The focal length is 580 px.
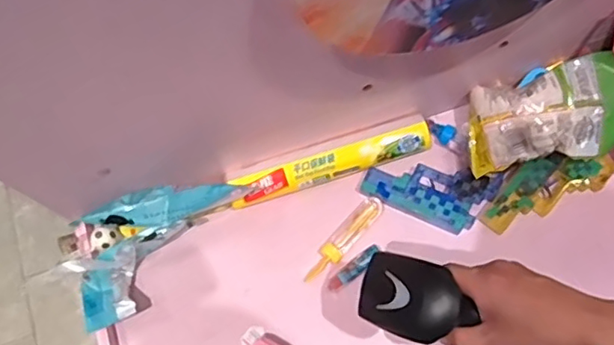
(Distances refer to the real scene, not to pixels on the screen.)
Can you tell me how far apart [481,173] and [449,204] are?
0.173ft

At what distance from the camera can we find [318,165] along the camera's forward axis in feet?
2.29

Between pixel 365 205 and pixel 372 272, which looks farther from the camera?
pixel 365 205

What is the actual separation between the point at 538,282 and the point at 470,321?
67mm

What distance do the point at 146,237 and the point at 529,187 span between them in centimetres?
45.7

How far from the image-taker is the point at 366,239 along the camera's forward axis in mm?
699

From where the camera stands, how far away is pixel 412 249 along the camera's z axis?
2.310 feet

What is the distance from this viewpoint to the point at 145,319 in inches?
27.09

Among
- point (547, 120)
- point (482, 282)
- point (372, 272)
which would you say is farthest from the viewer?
point (547, 120)

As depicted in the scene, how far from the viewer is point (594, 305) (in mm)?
453

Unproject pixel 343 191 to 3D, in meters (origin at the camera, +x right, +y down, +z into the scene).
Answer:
(0.046, 0.024, 0.722)

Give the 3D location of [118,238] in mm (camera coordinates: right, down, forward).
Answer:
(-224, 79, 704)

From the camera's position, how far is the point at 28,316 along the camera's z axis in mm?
1638

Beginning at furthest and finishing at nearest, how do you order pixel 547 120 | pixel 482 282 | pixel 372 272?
pixel 547 120
pixel 372 272
pixel 482 282

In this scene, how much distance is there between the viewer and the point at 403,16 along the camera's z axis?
0.45 m

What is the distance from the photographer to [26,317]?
1.64 meters

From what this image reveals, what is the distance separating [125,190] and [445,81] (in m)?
0.40

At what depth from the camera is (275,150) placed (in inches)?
27.83

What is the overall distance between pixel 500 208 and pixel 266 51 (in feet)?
1.17

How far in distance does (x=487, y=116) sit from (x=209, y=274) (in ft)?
1.26

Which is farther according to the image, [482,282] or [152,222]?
[152,222]

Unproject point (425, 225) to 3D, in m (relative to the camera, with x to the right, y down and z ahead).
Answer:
(0.144, 0.065, 0.701)
